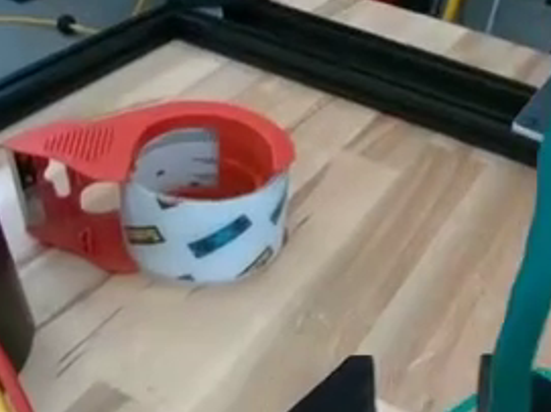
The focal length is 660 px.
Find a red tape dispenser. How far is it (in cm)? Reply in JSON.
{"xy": [163, 224], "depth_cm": 30.3}
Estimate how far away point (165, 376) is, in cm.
29.0
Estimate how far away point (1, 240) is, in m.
0.259
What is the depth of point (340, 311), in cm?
32.8
